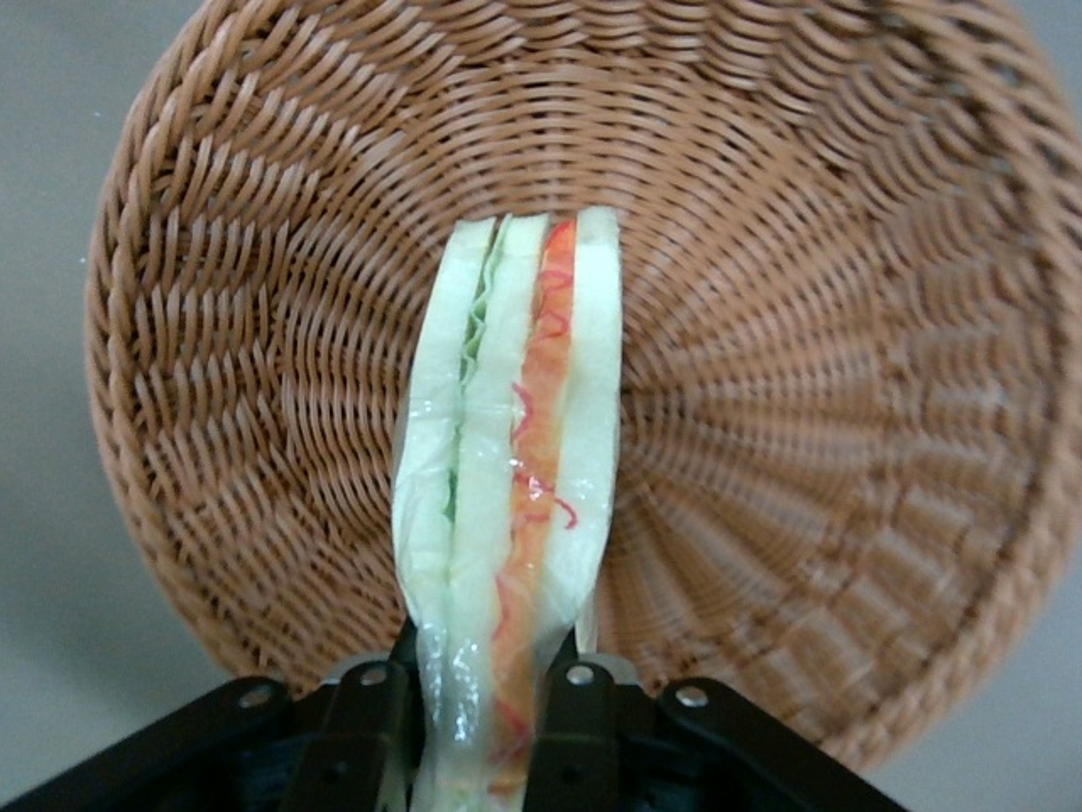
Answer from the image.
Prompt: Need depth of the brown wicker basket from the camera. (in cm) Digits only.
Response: 22.7

